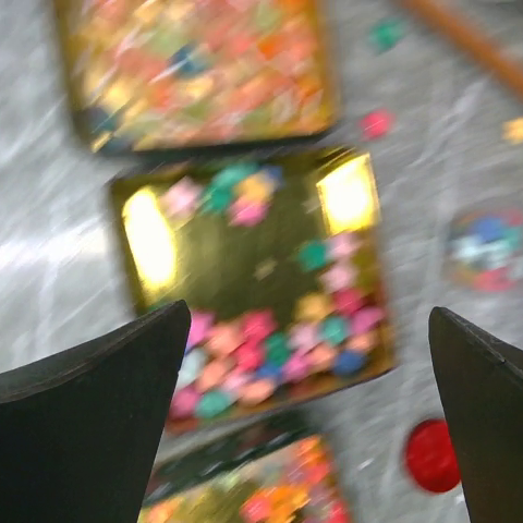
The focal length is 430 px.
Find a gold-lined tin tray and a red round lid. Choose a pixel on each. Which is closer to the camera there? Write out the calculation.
Gold-lined tin tray: at (234, 269), depth ≈ 32.0 cm
Red round lid: at (430, 460), depth ≈ 37.8 cm
Depths: 32.0 < 37.8
Answer: gold-lined tin tray
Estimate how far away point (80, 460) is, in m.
0.085
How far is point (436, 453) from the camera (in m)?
0.380
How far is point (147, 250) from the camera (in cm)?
30.0
